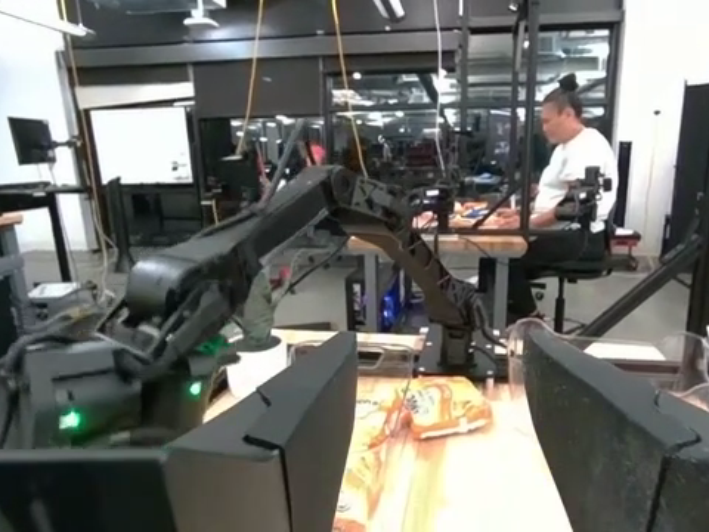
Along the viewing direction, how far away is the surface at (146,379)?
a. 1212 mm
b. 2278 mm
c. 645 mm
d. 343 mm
d

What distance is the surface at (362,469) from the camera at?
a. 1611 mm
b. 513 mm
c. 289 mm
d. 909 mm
b

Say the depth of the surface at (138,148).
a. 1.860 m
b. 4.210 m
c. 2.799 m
b

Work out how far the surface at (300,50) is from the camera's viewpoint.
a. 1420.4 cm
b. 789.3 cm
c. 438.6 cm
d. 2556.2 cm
c

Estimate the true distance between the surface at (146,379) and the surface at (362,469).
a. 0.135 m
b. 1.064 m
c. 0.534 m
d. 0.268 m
d

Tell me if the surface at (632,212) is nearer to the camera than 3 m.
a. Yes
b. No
b

